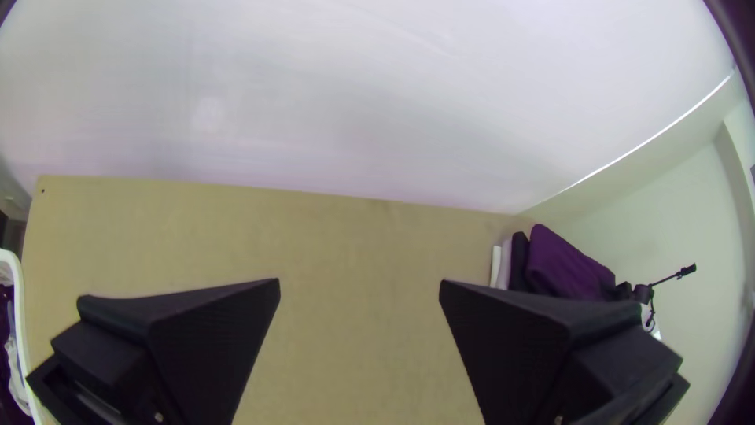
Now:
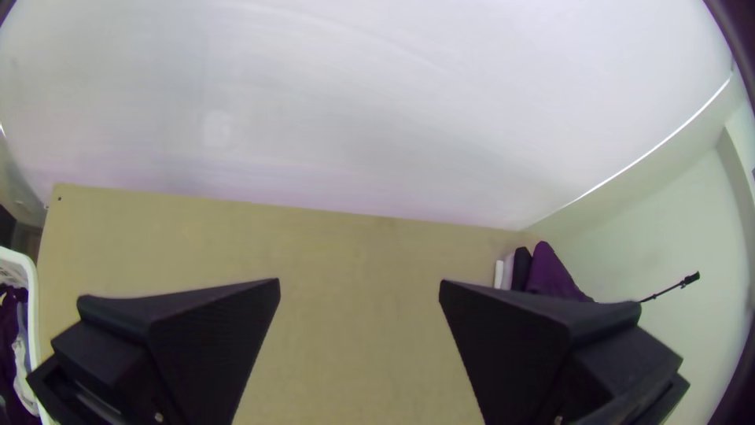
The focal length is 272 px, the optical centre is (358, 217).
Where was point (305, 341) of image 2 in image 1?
[300, 333]
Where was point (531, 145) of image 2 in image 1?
[530, 129]
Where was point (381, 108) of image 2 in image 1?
[376, 89]
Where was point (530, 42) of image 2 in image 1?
[531, 24]
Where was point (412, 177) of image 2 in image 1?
[408, 160]
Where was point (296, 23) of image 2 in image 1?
[285, 1]
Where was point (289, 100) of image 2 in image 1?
[279, 82]
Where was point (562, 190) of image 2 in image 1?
[560, 175]
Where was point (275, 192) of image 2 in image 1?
[267, 178]
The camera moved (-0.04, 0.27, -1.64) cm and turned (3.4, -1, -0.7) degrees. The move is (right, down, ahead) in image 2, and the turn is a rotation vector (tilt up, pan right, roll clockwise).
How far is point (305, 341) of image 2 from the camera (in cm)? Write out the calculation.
In image 1: (300, 333)
Lens distortion: too large to triangulate
Estimated depth ≈ 33.2 cm
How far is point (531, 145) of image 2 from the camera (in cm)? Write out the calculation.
In image 1: (530, 129)
Lens distortion: too large to triangulate
Estimated depth ≈ 53.0 cm
